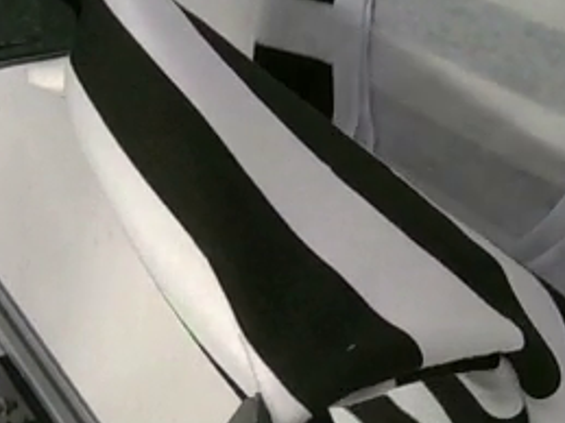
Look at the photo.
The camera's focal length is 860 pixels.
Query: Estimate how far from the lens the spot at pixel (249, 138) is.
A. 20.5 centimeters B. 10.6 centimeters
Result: A
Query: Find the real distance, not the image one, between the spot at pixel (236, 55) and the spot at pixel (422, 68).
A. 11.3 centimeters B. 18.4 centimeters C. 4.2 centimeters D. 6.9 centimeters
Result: D
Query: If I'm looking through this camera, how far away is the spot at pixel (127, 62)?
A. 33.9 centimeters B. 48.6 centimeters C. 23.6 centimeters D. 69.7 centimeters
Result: C
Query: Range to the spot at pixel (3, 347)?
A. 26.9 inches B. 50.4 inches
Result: A
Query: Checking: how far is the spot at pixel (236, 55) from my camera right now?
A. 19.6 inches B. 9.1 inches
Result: B
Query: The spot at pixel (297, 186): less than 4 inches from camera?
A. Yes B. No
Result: B
